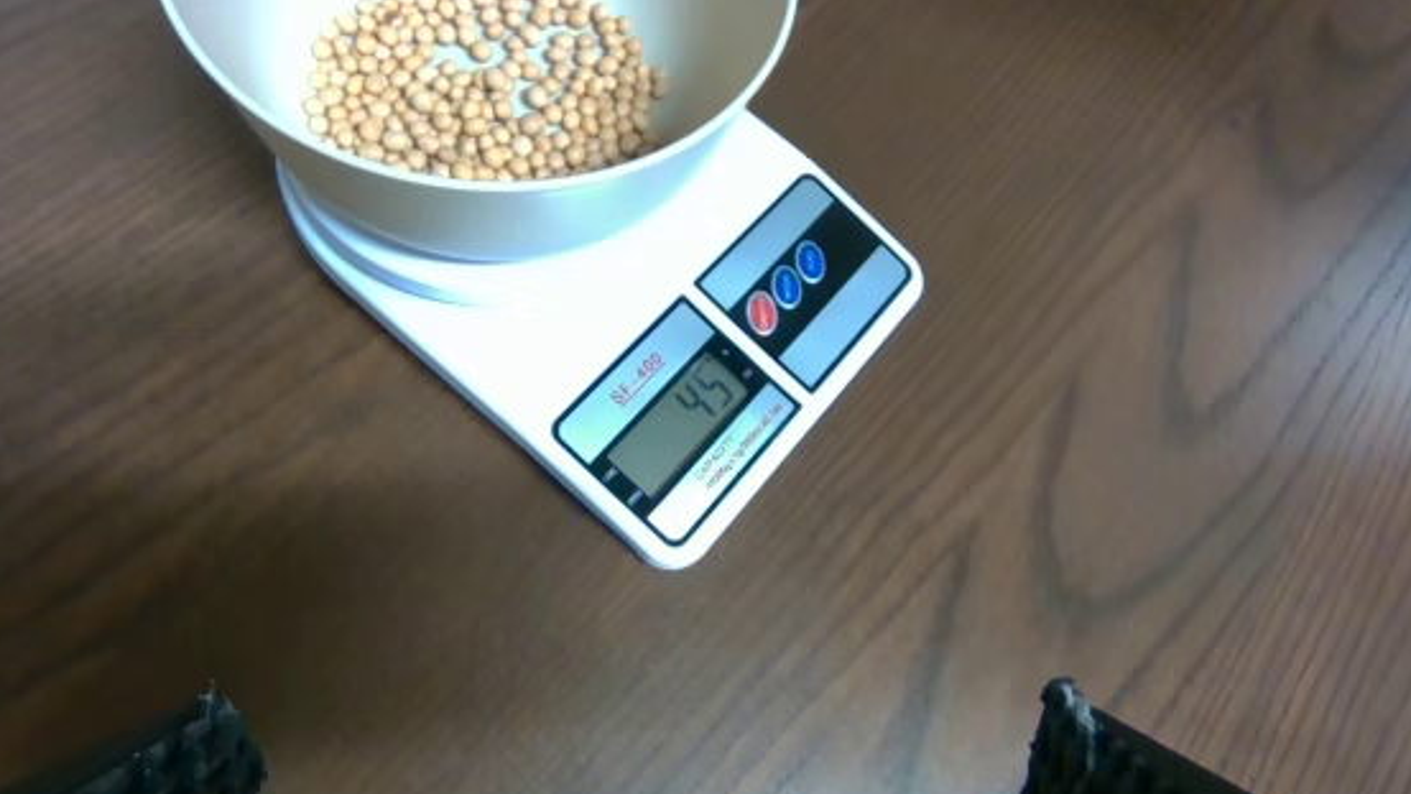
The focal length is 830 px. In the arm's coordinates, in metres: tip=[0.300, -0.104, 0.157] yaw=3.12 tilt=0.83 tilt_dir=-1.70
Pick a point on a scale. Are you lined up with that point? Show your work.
Scale: pixel (657, 351)
Spot straight below the gripper: (579, 765)
Gap right in the picture ≈ 0.019 m
Gap up in the picture ≈ 0.128 m
Picture right, in the arm's axes = (cos(yaw), sin(yaw)) = (cos(3.12), sin(3.12)) = (-1.000, 0.022)
Picture up, in the arm's axes = (-sin(yaw), cos(yaw)) = (-0.022, -1.000)
Move = gap right · picture right + gap up · picture up = 0.019 · (-1.000, 0.022) + 0.128 · (-0.022, -1.000) = (-0.022, -0.128) m
Target = tip + move = (0.300, -0.104) + (-0.022, -0.128) = (0.278, -0.232) m
Distance to move = √((-0.022)² + (-0.128)²) = 0.130 m
Lined up (within 0.02 m)? 0.130 ≥ 0.02, so no
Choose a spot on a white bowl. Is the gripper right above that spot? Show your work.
White bowl: pixel (713, 34)
Spot straight below the gripper: (579, 765)
Gap right in the picture ≈ 0.030 m
Gap up in the picture ≈ 0.212 m
Picture right, in the arm's axes = (cos(yaw), sin(yaw)) = (cos(3.12), sin(3.12)) = (-1.000, 0.022)
Picture up, in the arm's axes = (-sin(yaw), cos(yaw)) = (-0.022, -1.000)
Move = gap right · picture right + gap up · picture up = 0.030 · (-1.000, 0.022) + 0.212 · (-0.022, -1.000) = (-0.035, -0.211) m
Target = tip + move = (0.300, -0.104) + (-0.035, -0.211) = (0.265, -0.315) m
Distance to move = √((-0.035)² + (-0.211)²) = 0.214 m
Lined up (within 0.02 m)? 0.214 ≥ 0.02, so no
